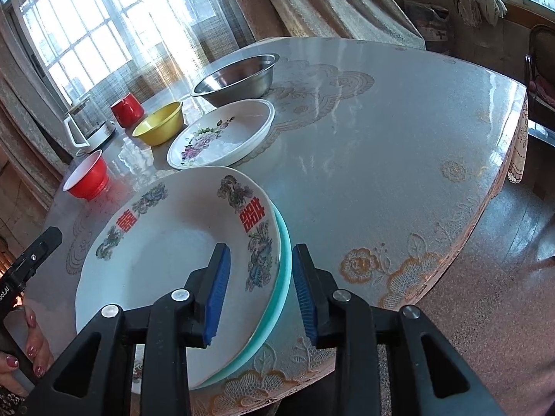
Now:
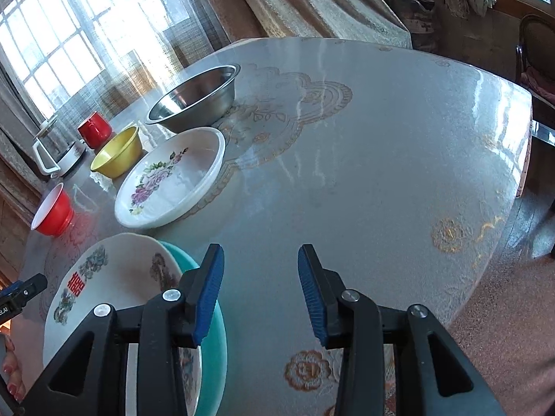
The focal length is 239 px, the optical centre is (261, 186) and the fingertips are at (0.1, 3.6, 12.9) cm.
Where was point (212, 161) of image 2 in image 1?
[262, 123]
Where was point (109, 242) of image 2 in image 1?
[170, 178]
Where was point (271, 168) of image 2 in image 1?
[309, 133]
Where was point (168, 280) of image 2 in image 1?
[239, 193]
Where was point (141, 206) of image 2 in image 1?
[192, 160]
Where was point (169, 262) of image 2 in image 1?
[242, 180]
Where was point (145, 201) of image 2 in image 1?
[195, 156]
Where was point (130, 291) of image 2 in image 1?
[188, 222]
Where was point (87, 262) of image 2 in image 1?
[142, 199]
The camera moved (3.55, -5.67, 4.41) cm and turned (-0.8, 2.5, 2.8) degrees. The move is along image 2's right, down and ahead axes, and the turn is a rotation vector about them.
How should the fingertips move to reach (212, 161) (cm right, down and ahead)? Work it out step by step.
Match in image 1: (262, 123)
Lens distortion: small
Corrected for the turn = (262, 123) rotated by (0.8, -2.5, -2.8) degrees = (248, 120)
Disparity in y = 120 - 161 = -41 px
Pixels from centre = 120 - 186 = -66 px
Depth = (focal length · move down - pixels from centre · move ahead) / disparity = (239 · (-5.67) - (-66) · 4.41) / (-41) = (-1355.13 - (-291.06)) / (-41) = -1064.07 / (-41) = 26.0 cm
Right of the camera ≈ -5.5 cm
Down from the camera ≈ -2.8 cm
Offset = (right, down, depth) - fingertips = (-5.5, -2.8, 26.0) - (0.1, 3.6, 12.9) = (-5.6, -6.4, 13.1) cm
Between the fingers? no
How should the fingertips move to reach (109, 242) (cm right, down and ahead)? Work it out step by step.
Match in image 1: (170, 178)
Lens distortion: too large to triangulate
Depth by eye ≈ 17.9 cm
Right of the camera ≈ -13.6 cm
Down from the camera ≈ 5.0 cm
Offset = (right, down, depth) - fingertips = (-13.6, 5.0, 17.9) - (0.1, 3.6, 12.9) = (-13.7, 1.4, 5.0) cm
Between the fingers? no
